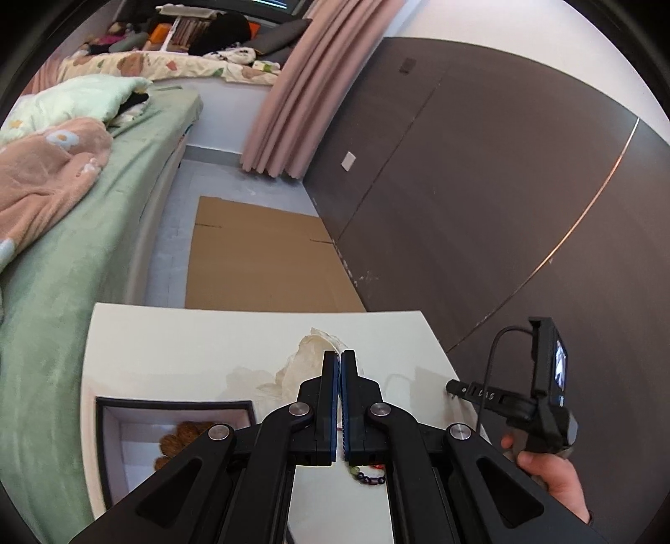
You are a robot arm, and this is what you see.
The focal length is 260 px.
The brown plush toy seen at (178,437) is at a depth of 13.2 centimeters.
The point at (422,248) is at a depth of 82.2 centimeters.
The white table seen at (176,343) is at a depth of 19.3 centimeters.
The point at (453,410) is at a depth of 28.8 centimeters.
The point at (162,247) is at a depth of 76.8 centimeters.
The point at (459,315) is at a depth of 69.3 centimeters.
